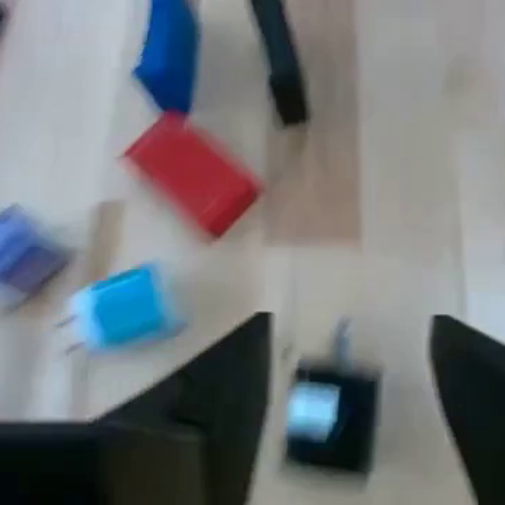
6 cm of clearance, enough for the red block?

Yes

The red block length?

6.3 cm.

